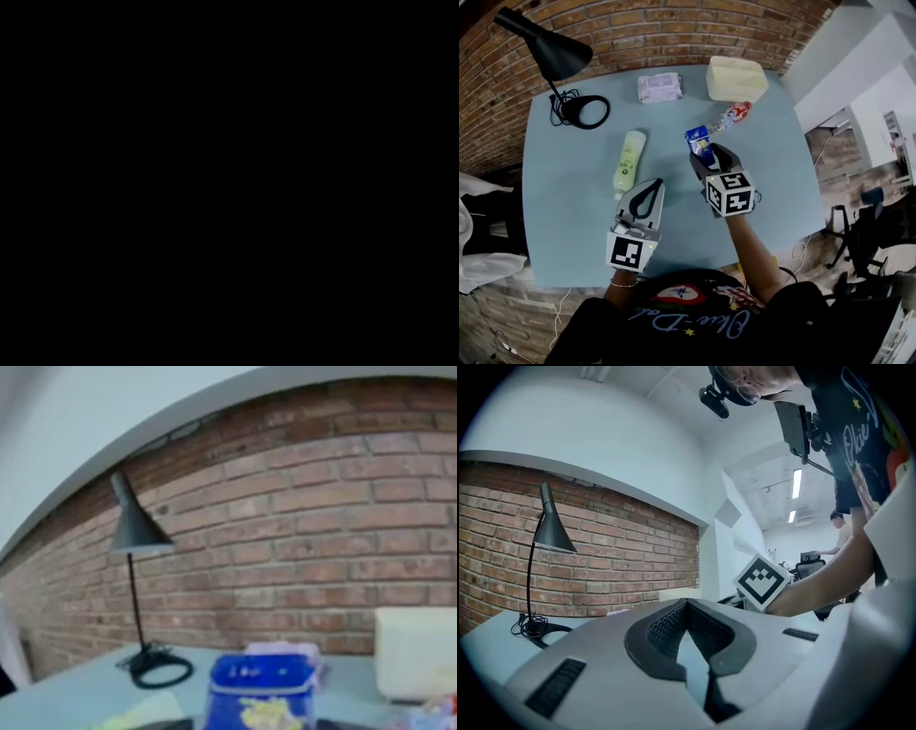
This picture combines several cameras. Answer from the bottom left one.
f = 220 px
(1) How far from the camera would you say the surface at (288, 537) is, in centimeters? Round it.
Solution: About 53 cm from the camera.
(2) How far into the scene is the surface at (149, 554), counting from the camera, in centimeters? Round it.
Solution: Depth: 74 cm.
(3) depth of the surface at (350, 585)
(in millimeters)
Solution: Around 452 mm.
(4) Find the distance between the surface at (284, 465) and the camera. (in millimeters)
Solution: Close to 545 mm.
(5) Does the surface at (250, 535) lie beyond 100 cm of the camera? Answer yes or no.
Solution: no
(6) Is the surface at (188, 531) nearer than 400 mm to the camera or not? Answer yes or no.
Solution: no
